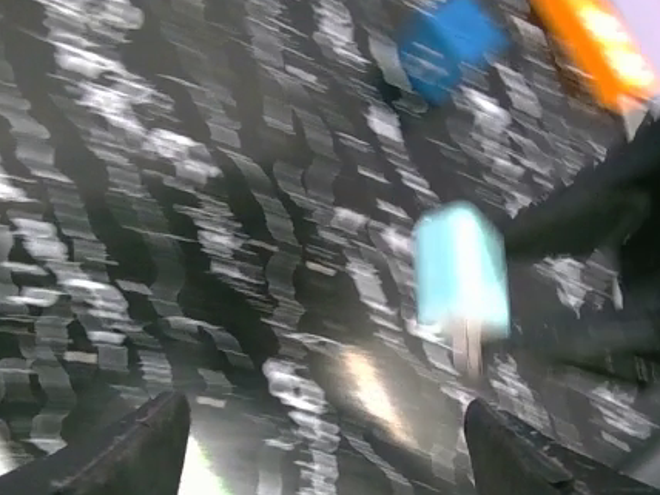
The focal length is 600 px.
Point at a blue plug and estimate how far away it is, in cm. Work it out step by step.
Position in the image: (454, 36)
Edge pixels: (407, 78), (484, 11)
Size in pixels = sqrt((484 - 407)**2 + (78 - 11)**2) = 102 px
Real size ~ 8.6 cm
Distance from the camera = focal length * real size / size in pixels = 600 * 8.6 / 102 = 50.6 cm
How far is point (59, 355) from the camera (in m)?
0.385
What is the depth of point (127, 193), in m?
0.425
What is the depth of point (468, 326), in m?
0.230
